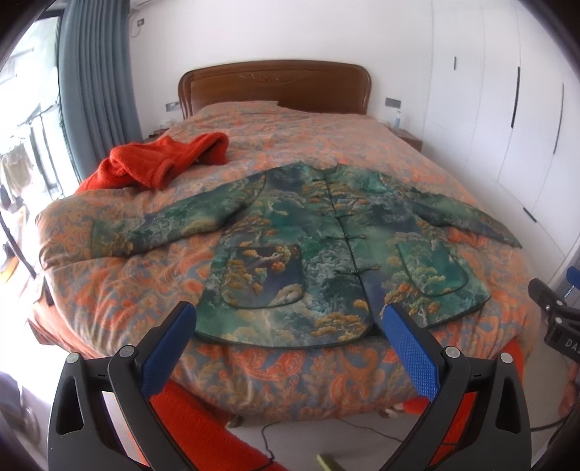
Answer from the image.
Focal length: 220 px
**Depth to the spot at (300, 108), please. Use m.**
1.841

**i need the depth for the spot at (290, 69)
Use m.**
1.632

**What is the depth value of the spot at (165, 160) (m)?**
0.665

